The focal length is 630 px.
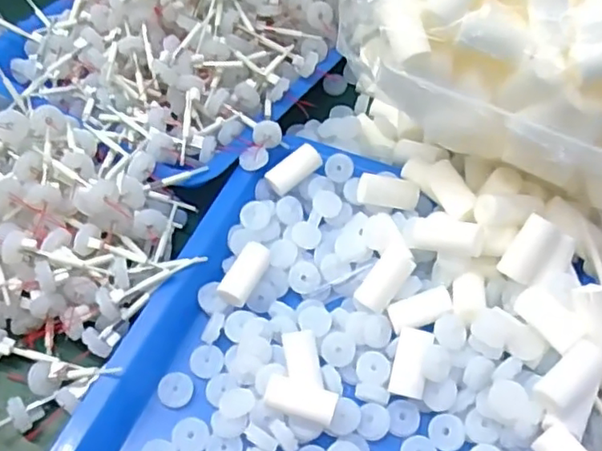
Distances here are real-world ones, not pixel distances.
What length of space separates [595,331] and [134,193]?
292mm

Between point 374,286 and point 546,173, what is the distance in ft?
0.410

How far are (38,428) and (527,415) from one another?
0.280 m

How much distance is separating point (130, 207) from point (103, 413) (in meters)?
0.132

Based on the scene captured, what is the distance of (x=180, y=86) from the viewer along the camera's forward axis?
46.0cm

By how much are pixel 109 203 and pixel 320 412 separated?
0.590ft

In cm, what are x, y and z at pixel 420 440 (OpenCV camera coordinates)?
(7.0, 12.6, 36.5)

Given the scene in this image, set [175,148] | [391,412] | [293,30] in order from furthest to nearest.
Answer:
[293,30] → [175,148] → [391,412]

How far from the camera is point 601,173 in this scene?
0.368 metres

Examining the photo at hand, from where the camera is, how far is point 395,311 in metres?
0.398

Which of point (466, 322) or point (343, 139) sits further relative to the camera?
point (343, 139)

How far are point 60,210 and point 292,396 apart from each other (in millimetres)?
196

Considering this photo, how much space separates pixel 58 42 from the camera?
0.507m

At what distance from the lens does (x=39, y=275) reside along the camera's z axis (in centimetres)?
37.9

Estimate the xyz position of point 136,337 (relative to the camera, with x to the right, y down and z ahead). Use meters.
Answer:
(-0.098, 0.067, 0.374)

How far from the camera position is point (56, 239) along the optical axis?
39.7 cm

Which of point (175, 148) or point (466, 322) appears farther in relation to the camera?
point (175, 148)

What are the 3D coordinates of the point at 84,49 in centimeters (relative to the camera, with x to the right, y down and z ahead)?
(-16.8, -13.7, 48.6)

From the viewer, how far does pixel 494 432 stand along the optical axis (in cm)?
35.9

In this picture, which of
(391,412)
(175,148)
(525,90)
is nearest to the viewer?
(525,90)

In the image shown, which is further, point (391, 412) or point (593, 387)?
point (391, 412)

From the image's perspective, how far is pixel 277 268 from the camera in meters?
0.421

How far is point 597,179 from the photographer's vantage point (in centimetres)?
37.3
